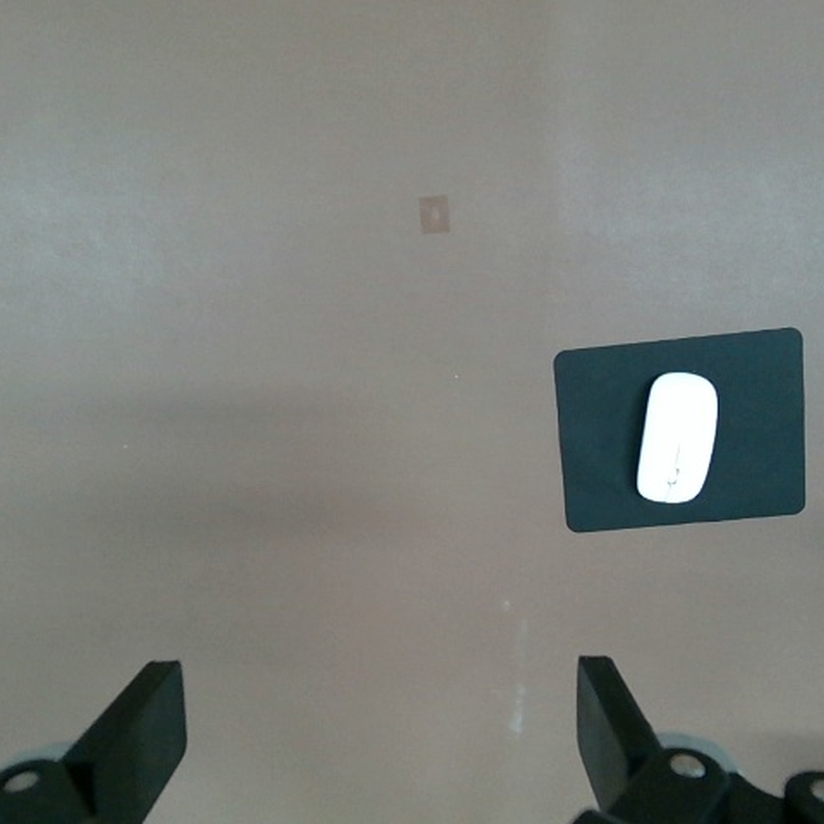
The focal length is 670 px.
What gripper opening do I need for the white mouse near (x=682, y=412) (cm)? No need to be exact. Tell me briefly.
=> That'd be about 6 cm.
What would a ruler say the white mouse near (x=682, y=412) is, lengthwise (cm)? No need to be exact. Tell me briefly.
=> I'd say 11 cm.
